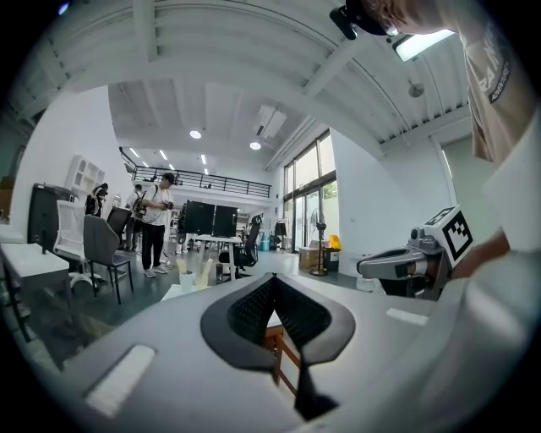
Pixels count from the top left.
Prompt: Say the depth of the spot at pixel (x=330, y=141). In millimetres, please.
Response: 3589

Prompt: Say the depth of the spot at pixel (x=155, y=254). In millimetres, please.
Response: 1576

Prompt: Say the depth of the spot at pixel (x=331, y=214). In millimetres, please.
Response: 3342

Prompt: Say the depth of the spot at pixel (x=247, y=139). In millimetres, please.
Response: 5140

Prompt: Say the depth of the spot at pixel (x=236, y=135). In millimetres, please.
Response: 4861

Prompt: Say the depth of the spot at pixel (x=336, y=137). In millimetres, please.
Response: 2940

